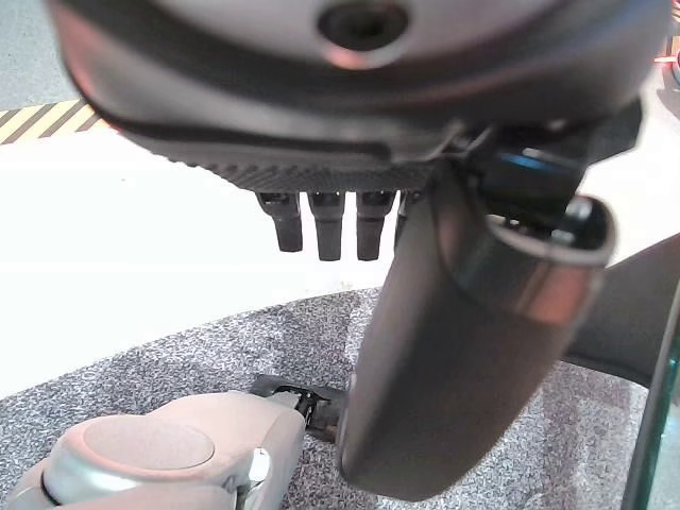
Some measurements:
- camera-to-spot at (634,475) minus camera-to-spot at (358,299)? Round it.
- approx. -35 cm
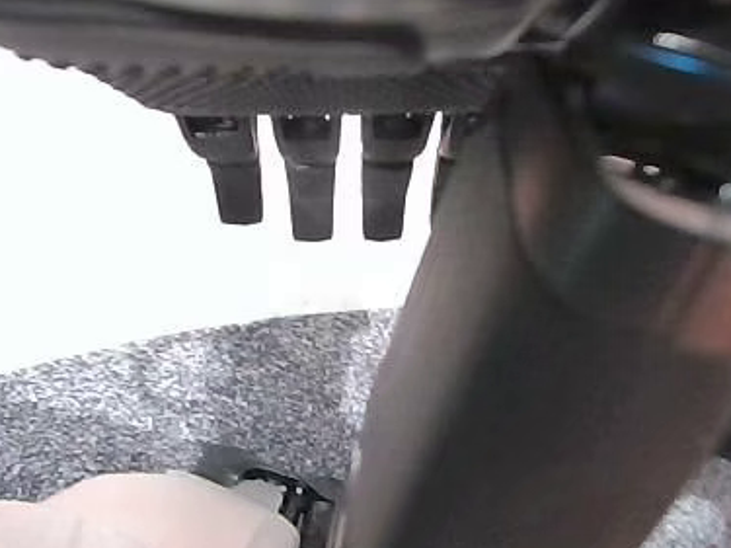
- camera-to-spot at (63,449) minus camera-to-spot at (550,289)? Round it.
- approx. 42 cm
